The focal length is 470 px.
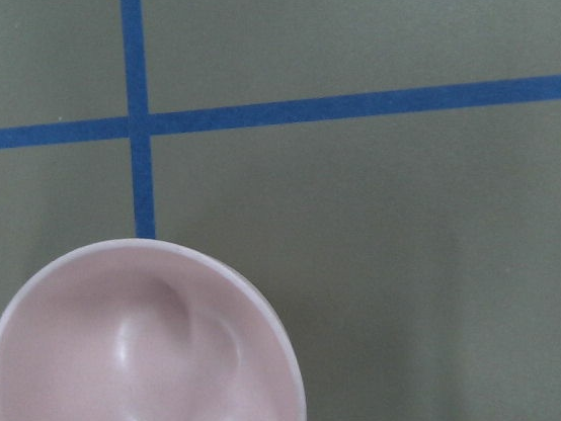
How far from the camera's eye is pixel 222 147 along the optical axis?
216 mm

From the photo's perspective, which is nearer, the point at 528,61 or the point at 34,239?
the point at 528,61

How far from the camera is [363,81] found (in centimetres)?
20.7

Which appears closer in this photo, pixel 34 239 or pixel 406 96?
pixel 406 96

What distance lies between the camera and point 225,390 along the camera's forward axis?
8.01 inches

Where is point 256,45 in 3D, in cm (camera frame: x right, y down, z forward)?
(-1.1, -7.5, 21.2)

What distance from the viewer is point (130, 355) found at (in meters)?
0.21

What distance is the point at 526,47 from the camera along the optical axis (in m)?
0.20

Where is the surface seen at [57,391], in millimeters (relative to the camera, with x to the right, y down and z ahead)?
(-91, 74, 188)

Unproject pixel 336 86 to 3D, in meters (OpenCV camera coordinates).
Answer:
(0.025, -0.055, 0.209)

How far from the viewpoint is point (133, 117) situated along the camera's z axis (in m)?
0.22

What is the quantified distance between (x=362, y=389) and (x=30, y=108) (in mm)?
207

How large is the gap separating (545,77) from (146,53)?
17.6 cm

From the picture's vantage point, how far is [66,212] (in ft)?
0.74

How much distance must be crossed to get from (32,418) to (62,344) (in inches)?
1.14

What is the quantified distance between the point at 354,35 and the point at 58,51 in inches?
5.59

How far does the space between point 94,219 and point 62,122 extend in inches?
1.96

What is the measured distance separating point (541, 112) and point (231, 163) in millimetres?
135

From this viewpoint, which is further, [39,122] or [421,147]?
[39,122]

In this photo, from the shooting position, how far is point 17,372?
0.18 metres

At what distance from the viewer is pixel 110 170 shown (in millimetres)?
223
